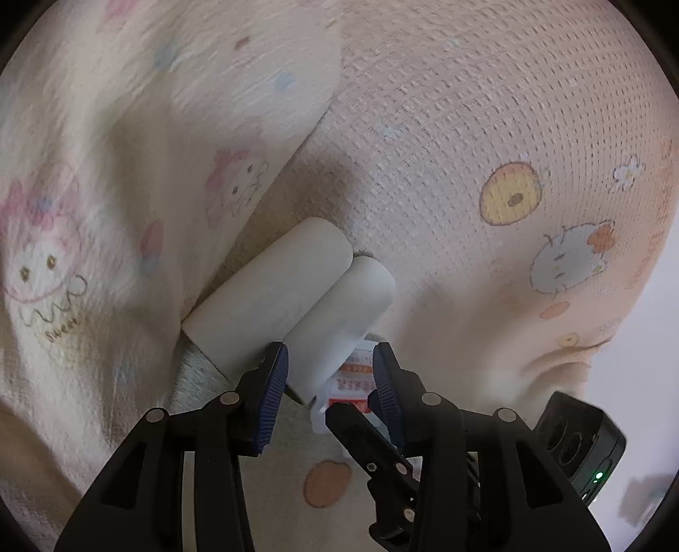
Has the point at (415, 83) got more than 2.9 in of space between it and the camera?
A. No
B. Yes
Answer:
B.
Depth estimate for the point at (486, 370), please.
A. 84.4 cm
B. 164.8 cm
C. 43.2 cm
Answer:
C.
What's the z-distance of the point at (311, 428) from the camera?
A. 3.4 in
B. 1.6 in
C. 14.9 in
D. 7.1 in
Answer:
D.
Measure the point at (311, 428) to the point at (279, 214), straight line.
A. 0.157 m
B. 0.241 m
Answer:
A.
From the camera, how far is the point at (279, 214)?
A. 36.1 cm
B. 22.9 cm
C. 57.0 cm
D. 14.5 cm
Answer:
D.
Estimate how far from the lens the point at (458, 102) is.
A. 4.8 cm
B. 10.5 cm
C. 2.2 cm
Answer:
B.
